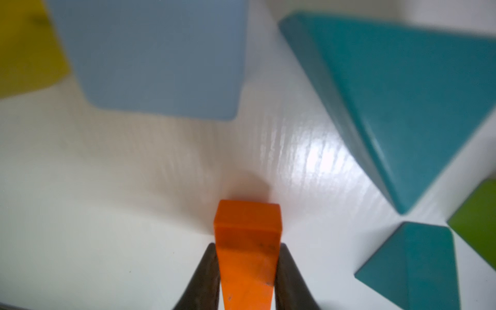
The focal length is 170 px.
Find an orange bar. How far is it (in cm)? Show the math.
Location: (247, 223)
Edge pixels: (217, 255), (278, 255)
Span in pixels = 278 - 217 = 61 px
Real span ≈ 2.7 cm
Depth = focal length × real span / span in pixels = 170 × 2.7 / 61 = 7.5 cm
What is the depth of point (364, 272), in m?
0.114
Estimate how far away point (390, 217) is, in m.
0.094
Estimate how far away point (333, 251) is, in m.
0.111
